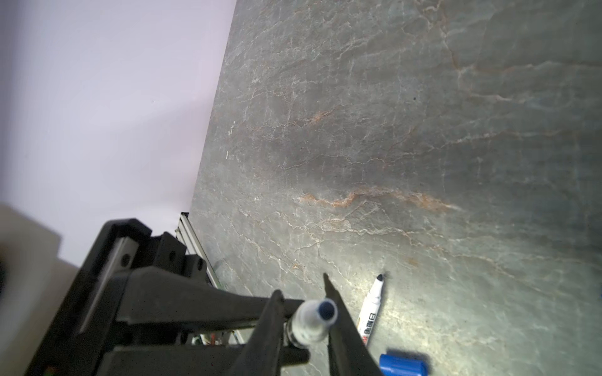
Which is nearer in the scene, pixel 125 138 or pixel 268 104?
pixel 268 104

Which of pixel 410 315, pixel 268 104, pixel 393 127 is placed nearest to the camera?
pixel 410 315

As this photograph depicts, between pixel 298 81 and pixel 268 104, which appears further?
pixel 268 104

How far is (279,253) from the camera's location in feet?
1.005

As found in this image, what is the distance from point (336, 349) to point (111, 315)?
99 mm

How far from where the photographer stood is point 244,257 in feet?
1.227

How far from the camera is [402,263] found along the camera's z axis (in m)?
0.185

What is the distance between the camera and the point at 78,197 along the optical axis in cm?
50.0

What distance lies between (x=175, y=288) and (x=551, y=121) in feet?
0.762

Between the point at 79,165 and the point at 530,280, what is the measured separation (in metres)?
0.751

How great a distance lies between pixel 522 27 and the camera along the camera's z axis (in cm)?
14.6

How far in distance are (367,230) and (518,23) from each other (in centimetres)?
18.5

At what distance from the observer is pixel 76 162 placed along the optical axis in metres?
0.478

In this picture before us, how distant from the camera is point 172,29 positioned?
1.648 feet

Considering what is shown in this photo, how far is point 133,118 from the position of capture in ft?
1.675

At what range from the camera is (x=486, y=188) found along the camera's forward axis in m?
0.150

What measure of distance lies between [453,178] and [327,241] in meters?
0.138

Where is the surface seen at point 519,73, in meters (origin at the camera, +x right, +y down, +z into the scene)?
(0.148, -0.069, 0.145)

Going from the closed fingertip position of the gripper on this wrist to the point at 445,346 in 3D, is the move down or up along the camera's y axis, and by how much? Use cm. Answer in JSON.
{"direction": "down", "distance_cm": 6.5}

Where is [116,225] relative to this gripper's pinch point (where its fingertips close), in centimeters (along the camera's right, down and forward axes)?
(-11.0, -2.6, 2.9)

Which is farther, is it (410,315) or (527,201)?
(410,315)

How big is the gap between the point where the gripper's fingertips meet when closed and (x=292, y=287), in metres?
0.202

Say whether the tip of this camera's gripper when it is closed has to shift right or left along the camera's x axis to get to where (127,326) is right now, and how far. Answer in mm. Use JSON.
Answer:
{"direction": "left", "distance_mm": 78}

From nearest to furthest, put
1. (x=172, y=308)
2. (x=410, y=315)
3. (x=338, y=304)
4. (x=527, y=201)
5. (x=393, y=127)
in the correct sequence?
(x=338, y=304) → (x=172, y=308) → (x=527, y=201) → (x=410, y=315) → (x=393, y=127)

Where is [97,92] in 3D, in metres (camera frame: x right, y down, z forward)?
(-0.456, -0.182, 0.462)

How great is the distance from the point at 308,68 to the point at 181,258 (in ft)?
0.890

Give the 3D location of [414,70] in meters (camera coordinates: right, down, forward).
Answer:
(0.102, -0.096, 0.196)
